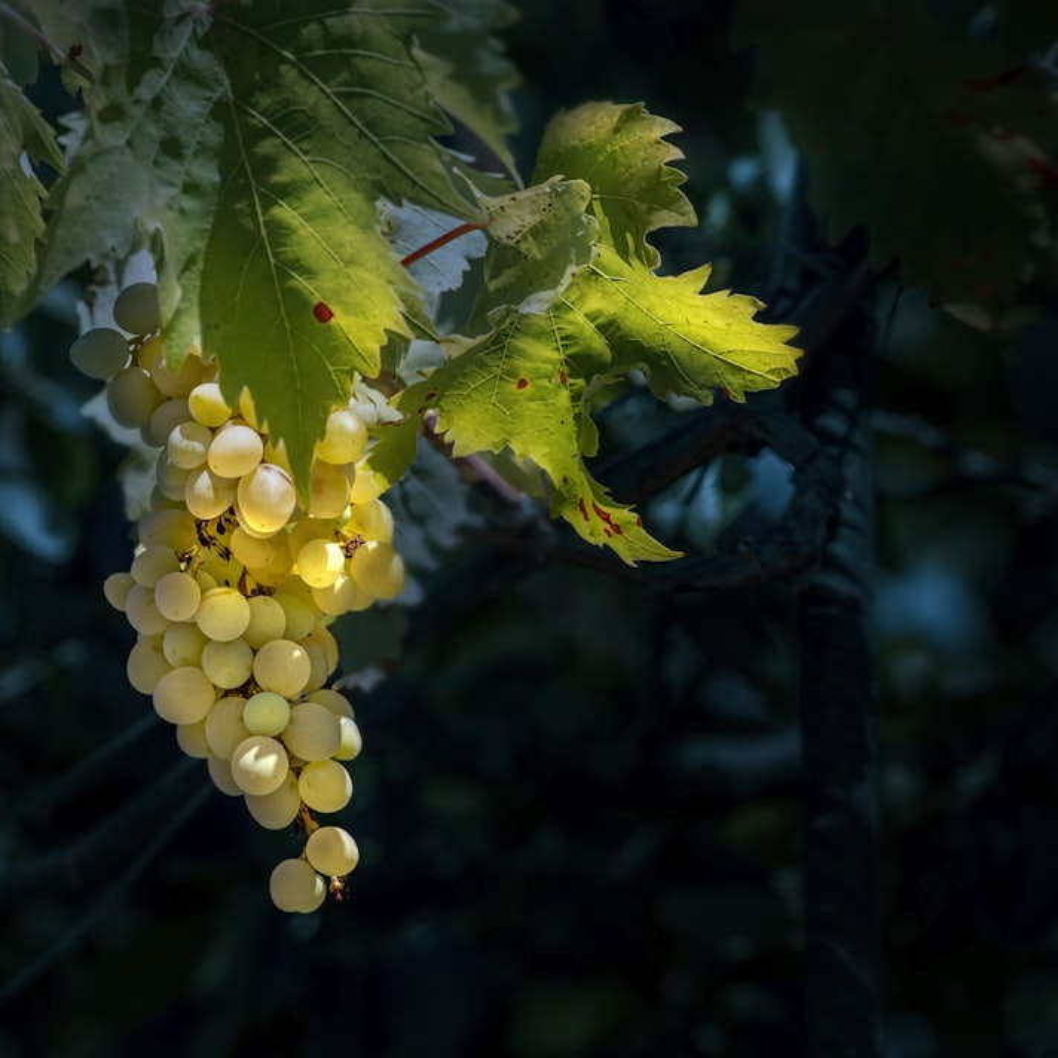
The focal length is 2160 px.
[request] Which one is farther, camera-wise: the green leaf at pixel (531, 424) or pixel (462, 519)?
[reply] Pixel (462, 519) is the farther one.
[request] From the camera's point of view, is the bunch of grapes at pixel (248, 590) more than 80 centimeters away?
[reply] no
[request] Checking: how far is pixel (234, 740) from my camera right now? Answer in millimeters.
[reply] 617 millimeters or so.
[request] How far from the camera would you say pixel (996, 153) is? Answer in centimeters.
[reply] Approximately 67.5 centimeters.
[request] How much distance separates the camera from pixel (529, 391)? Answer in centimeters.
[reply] It's roughly 63.2 centimeters from the lens.
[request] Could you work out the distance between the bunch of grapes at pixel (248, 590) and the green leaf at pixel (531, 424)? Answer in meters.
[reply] roughly 0.096 meters
